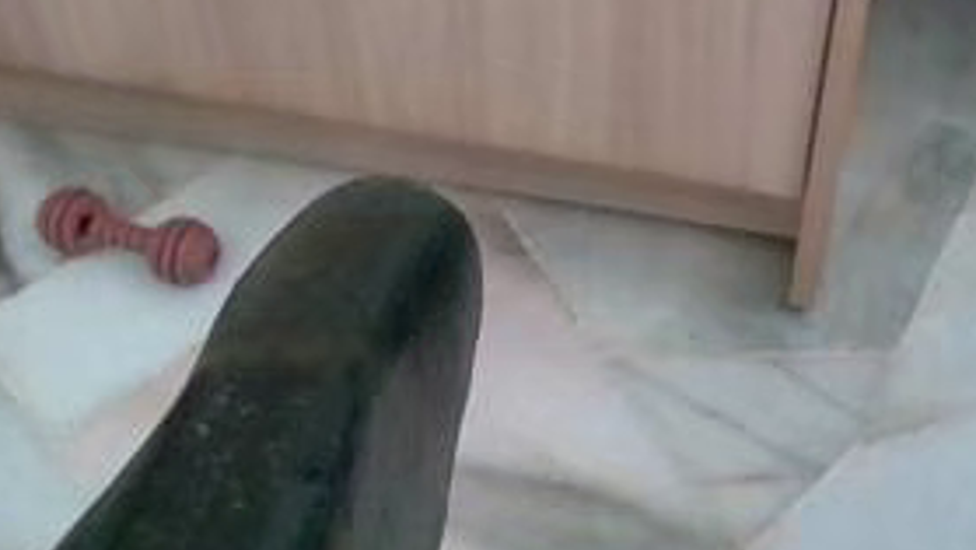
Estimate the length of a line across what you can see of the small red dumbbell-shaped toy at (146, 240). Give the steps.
Physical size ≈ 11.1 cm
Edge pixels: (39, 212), (218, 260)
Size in the image = √((218 − 39)² + (260 − 212)²) = 185 px
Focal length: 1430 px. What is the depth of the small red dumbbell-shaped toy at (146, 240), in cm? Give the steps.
Distance = focal length × physical size / size in the image = 1430 × 11.1 / 185 = 85.8 cm
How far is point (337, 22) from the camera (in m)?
0.77
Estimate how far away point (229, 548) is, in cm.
6.2
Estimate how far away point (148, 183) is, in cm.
88.5
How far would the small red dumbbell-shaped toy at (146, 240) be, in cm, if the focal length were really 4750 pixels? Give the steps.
Distance = focal length × physical size / size in the image = 4750 × 11.1 / 185 = 285.0 cm
